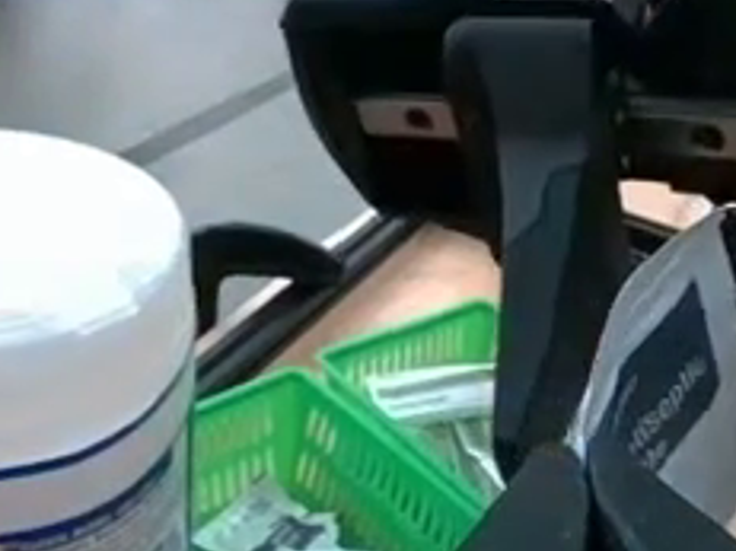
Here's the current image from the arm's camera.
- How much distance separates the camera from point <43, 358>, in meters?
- Around 0.221 m.
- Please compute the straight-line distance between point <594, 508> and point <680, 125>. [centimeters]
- approx 11.3 cm
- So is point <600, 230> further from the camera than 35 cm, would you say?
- No.
